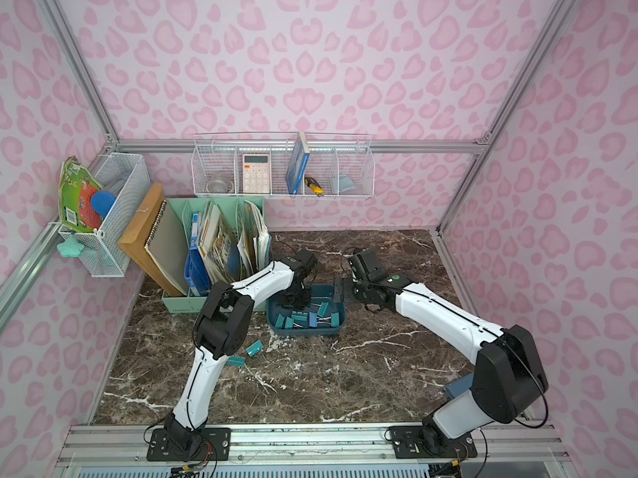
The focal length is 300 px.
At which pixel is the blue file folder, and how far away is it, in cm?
(196, 276), 96.5 cm
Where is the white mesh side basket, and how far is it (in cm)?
(106, 248), 73.2 cm
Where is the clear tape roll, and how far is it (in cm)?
(215, 185), 97.8 cm
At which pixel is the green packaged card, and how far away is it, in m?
(78, 185), 0.738 m
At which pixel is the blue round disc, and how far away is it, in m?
(101, 202), 0.771 m
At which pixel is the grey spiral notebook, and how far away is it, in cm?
(167, 243), 83.9 cm
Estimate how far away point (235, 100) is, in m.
0.887
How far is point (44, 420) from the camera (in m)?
0.704
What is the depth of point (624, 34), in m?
0.604
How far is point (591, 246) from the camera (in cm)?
67.8
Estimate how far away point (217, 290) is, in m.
0.594
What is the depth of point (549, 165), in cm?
77.7
